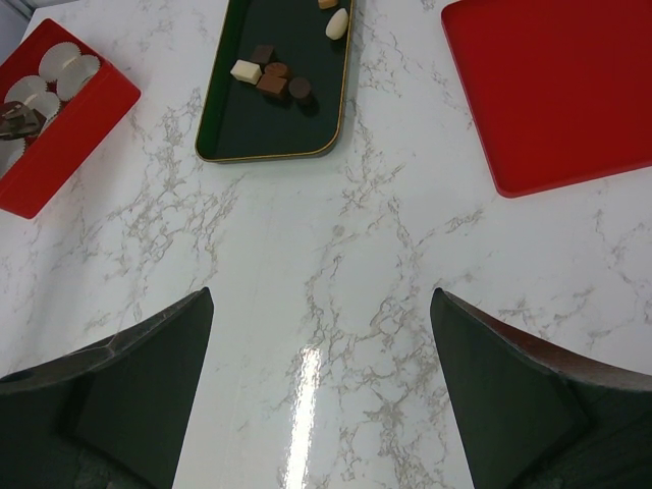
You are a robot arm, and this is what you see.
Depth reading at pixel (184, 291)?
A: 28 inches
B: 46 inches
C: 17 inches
C: 17 inches

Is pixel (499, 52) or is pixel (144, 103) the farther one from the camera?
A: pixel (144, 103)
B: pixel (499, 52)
A: pixel (144, 103)

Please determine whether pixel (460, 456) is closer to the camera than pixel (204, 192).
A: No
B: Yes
B: Yes

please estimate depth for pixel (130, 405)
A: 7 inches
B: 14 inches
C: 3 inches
C: 3 inches

